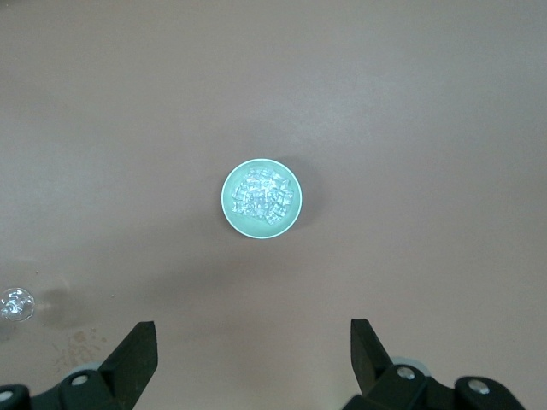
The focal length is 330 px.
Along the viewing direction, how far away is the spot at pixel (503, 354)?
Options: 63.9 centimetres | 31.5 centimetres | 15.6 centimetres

63.9 centimetres

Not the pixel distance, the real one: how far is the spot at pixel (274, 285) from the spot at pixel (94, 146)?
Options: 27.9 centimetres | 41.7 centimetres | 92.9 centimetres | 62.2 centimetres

41.7 centimetres

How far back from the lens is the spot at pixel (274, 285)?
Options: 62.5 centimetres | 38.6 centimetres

62.5 centimetres

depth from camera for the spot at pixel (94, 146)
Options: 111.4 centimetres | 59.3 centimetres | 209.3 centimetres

59.3 centimetres

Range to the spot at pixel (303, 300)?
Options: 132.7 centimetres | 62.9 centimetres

62.9 centimetres

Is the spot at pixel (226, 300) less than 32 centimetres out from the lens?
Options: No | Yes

No

